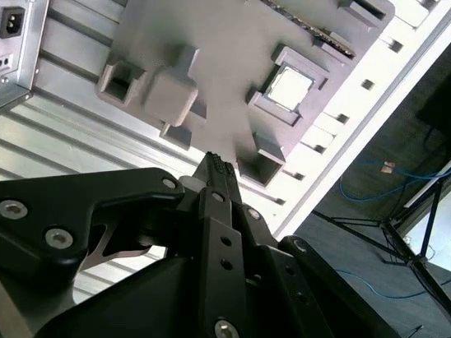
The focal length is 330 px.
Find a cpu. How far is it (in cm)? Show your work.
Pixel: (290, 86)
Opposite edges: (273, 78), (303, 97)
Size in the image = √((303 - 273)² + (97 - 78)²) = 36 px
Physical size ≈ 3.5 cm
Depth = focal length · physical size / size in the image = 330 · 3.5 / 36 = 32.1 cm
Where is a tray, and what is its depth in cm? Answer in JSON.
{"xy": [233, 48], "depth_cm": 31.1}
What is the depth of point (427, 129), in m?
1.205
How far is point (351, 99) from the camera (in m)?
0.337
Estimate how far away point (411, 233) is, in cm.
128.4
